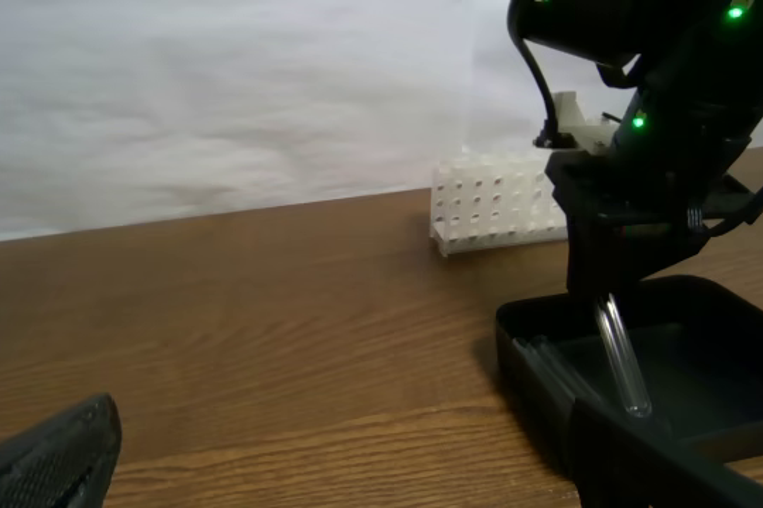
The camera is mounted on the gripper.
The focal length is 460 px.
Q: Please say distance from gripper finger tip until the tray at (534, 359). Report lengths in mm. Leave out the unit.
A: 238
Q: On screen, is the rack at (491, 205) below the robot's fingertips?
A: no
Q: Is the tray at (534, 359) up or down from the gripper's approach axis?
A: down
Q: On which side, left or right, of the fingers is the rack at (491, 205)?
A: right
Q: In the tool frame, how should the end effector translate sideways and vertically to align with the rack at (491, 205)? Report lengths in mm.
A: 146 to the right, then 89 down
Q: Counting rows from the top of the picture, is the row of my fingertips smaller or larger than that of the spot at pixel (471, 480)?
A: smaller
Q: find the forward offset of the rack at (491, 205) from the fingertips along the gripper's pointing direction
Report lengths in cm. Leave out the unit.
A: 38.3
